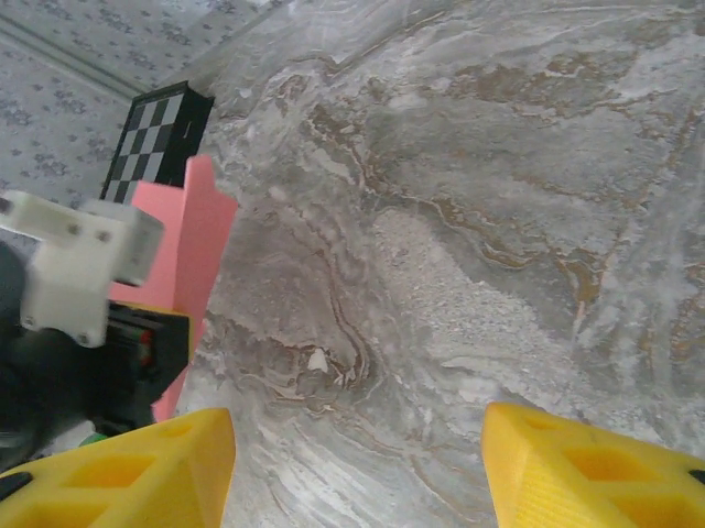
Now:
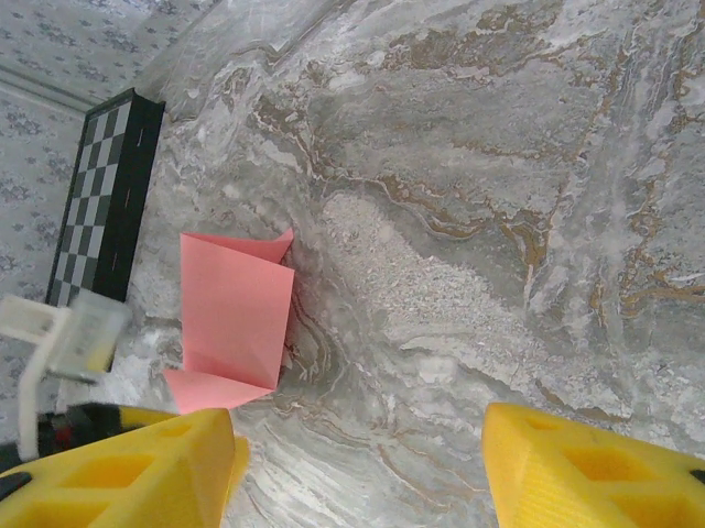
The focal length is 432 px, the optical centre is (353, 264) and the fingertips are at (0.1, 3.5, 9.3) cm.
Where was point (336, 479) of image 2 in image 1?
[364, 484]
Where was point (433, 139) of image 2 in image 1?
[493, 169]
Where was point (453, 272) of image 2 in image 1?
[502, 299]
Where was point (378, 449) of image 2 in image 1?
[410, 459]
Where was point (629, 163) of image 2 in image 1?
[690, 217]
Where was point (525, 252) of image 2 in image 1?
[578, 289]
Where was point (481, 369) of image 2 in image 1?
[524, 394]
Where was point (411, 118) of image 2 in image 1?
[472, 146]
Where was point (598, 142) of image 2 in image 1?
[661, 194]
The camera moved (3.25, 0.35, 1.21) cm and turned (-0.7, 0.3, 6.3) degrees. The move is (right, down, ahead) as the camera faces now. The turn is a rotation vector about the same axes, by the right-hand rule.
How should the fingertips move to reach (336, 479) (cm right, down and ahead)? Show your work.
Same point in image 1: (364, 484)
Lens distortion: small
With the camera's turn undone = (364, 484) rotated by (0.7, -0.3, -6.3) degrees = (385, 475)
Parallax in x = 385 - 336 = 49 px
Pixels from centre = 385 - 353 = 32 px
Depth = (focal length × move right - pixels from centre × move ahead) / parallax = (432 × 3.25 - 32 × 1.21) / 49 = (1404 - 38.72) / 49 = 1365.28 / 49 = 27.9 cm
Right of the camera ≈ -1.1 cm
Down from the camera ≈ 14.1 cm
Offset = (right, down, depth) - fingertips = (-1.1, 14.1, 27.9) - (0.1, 3.5, 9.3) = (-1.2, 10.6, 18.6) cm
Would the fingertips close on that exact spot? no
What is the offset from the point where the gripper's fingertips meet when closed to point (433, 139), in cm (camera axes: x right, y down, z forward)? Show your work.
Same point in image 1: (493, 169)
Lens distortion: small
With the camera's turn undone = (493, 169) rotated by (0.7, -0.3, -6.3) degrees = (479, 149)
Parallax in x = 479 - 433 = 46 px
Pixels from centre = 479 - 353 = 126 px
Depth = (focal length × move right - pixels from centre × move ahead) / parallax = (432 × 3.25 - 126 × 1.21) / 46 = (1404 - 152.46) / 46 = 1251.54 / 46 = 27.2 cm
Right of the camera = (x - centre x) × depth / focal length = (433 - 353) × 27.2 / 432 = 5.0 cm
Down from the camera = (y - centre y) × depth / focal length = (139 - 264) × 27.2 / 432 = -7.9 cm
Offset = (right, down, depth) - fingertips = (5.0, -7.9, 27.2) - (0.1, 3.5, 9.3) = (4.9, -11.4, 17.9) cm
Would the fingertips close on that exact spot? no
